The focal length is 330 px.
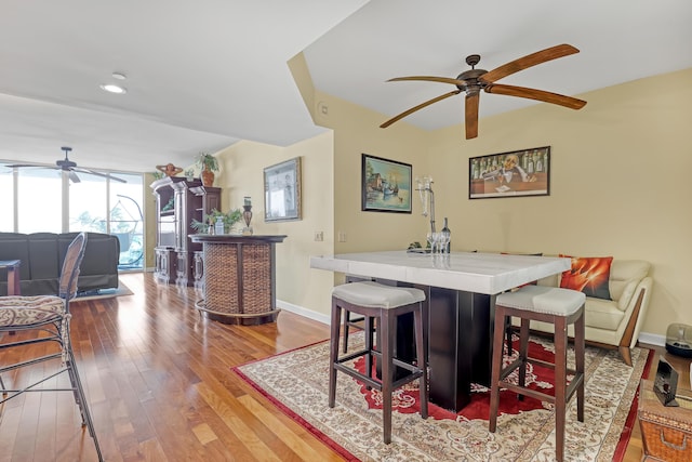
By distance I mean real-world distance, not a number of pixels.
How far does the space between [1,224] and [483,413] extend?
9.60m

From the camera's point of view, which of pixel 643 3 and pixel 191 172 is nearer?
pixel 643 3

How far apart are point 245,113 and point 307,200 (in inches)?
49.9

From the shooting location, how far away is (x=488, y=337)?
7.25 ft

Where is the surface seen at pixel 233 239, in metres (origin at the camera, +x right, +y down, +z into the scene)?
(-1.28, 0.10, 3.71)

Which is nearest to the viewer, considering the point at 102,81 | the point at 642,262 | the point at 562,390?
the point at 562,390

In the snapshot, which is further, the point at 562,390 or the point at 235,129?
the point at 235,129

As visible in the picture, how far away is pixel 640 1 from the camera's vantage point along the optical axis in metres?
2.09

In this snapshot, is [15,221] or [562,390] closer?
[562,390]

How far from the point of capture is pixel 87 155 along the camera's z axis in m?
6.36

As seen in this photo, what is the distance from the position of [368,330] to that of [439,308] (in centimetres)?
63

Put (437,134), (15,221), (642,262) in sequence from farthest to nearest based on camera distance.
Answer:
(15,221), (437,134), (642,262)

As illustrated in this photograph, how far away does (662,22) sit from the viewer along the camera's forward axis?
2309 mm

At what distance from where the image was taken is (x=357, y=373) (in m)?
1.80

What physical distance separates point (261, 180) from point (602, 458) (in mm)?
4564

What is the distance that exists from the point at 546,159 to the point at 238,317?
12.9 feet

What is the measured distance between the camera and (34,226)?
722 cm

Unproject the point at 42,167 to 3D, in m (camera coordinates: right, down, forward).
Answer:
(-6.54, -1.38, 7.04)

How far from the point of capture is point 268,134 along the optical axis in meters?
3.72

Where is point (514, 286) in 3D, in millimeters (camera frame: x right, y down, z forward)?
(783, 257, 1521)

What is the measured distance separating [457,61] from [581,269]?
2324 mm

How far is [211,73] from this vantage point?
2.30 metres

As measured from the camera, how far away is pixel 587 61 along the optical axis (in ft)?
9.26
